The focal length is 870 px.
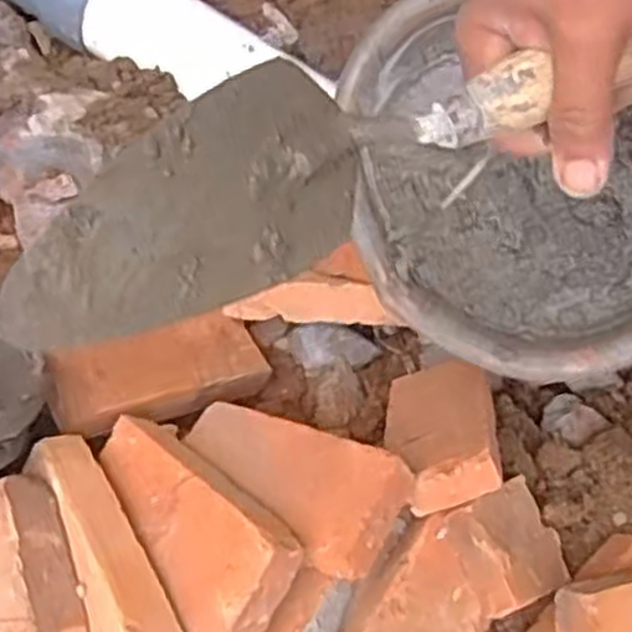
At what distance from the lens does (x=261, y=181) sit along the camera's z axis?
12.88 inches

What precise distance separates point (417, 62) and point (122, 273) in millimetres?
323

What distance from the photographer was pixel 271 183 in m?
0.330

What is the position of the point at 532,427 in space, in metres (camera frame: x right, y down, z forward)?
(0.198, 0.102, 0.771)

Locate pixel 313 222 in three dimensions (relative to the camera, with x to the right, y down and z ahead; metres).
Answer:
(0.000, -0.037, 0.346)

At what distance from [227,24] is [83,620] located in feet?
2.041

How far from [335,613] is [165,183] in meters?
0.439

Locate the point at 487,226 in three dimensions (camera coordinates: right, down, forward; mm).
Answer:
(113, -58, 558)

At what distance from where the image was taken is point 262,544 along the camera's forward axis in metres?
0.581

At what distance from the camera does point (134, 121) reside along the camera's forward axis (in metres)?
0.902

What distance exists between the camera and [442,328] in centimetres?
56.6

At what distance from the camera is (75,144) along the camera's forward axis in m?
0.855

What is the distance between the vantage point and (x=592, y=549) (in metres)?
0.695

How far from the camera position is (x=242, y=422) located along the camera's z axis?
28.17 inches

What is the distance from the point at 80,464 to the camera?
659 millimetres

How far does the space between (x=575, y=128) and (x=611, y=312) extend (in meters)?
0.272

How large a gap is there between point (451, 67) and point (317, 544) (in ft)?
1.109
